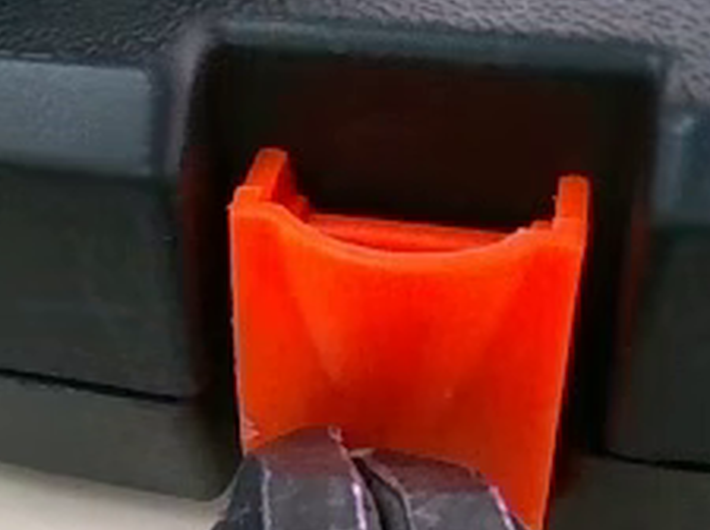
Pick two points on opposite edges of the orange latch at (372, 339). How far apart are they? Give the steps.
Real span ~ 2.8 cm
Opposite edges: (231, 327), (573, 356)
Span in the image = sqrt((573 - 231)**2 + (356 - 327)**2) = 343 px
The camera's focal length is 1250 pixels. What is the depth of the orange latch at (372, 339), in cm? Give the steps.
Distance from the camera = focal length * real span / span in the image = 1250 * 2.8 / 343 = 10.2 cm
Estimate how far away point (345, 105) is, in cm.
9.9
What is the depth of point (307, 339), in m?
0.101
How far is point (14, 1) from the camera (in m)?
0.103
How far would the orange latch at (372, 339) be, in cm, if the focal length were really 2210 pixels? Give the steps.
Distance from the camera = focal length * real span / span in the image = 2210 * 2.8 / 343 = 18.0 cm
